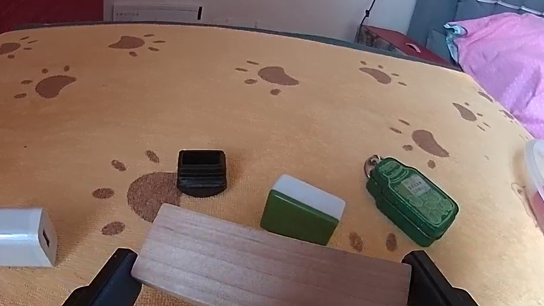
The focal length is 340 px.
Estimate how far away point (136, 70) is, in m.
0.300
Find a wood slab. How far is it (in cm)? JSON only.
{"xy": [275, 278], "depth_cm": 10.1}
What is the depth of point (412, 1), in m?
1.559
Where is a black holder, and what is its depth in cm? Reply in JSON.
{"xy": [202, 172], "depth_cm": 18.7}
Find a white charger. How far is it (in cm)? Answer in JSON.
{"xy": [10, 237], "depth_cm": 11.7}
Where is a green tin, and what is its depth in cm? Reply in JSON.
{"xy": [414, 205], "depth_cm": 20.0}
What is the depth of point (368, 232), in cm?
20.1
